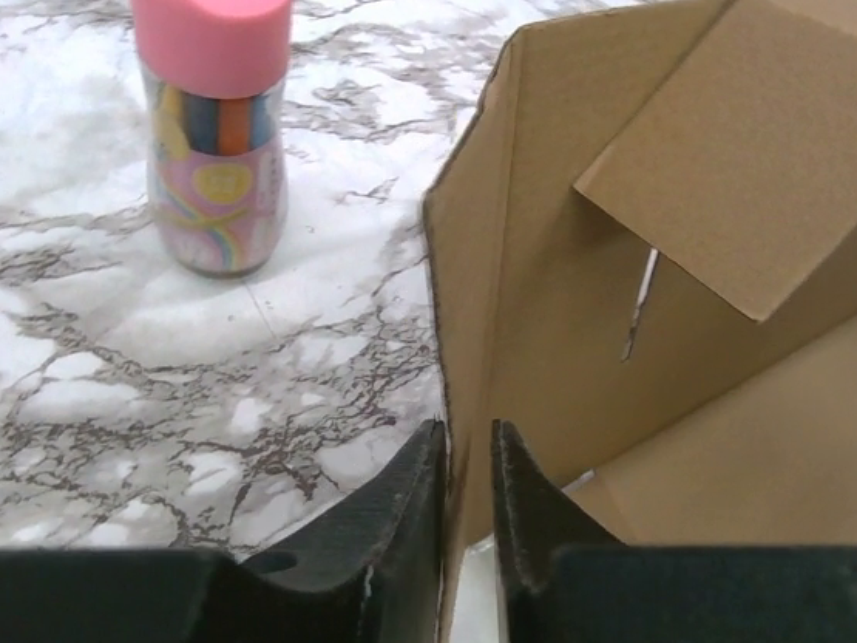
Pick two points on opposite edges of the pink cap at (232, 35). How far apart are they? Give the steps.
True size ≈ 4.1 cm
Endpoints: (135, 35), (289, 35)
Size in pixels = 289 - 135 = 154 px
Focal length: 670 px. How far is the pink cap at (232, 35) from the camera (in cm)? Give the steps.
Distance from the camera = focal length · true size / size in pixels = 670 · 4.1 / 154 = 17.8 cm
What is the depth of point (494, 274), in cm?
15.1
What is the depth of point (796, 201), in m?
0.133
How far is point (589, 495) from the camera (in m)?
0.269
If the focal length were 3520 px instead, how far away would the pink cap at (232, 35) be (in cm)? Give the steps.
Distance from the camera = focal length · true size / size in pixels = 3520 · 4.1 / 154 = 93.7 cm
